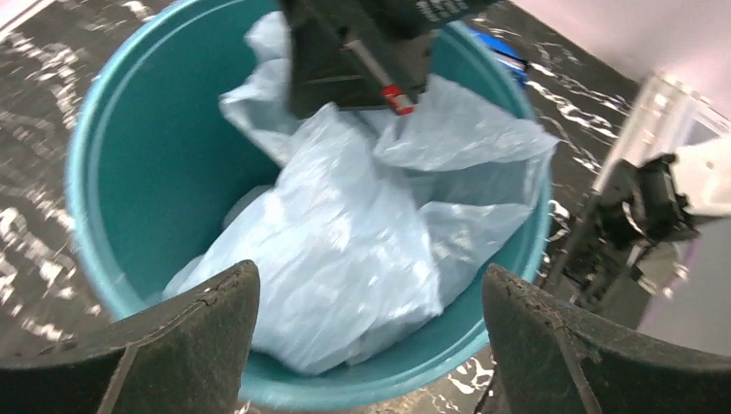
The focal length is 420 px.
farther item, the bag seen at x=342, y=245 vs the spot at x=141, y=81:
the spot at x=141, y=81
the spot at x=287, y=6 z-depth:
186 mm
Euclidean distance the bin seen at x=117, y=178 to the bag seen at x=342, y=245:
127 mm
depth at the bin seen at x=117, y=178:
224 mm
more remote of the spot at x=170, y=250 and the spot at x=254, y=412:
the spot at x=254, y=412
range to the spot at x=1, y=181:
457 mm
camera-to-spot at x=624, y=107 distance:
617 mm
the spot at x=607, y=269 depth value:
513 mm
